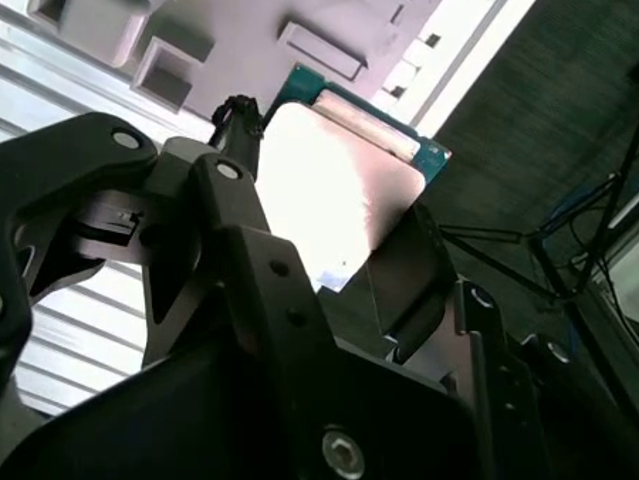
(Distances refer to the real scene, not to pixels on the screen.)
Prompt: Please estimate how far the spot at 624,457 lies from the spot at 516,90.
Response: 1261 mm

Prompt: Find a dark floor and give the pixel. If something is missing from the image, reply "N/A".
Response: 544,60

Prompt: Is the spot at 516,303 less than 2400 mm away from where the picture was taken? Write 1 for yes and 0 for no.
Response: 1

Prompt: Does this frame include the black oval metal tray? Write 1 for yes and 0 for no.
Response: 0

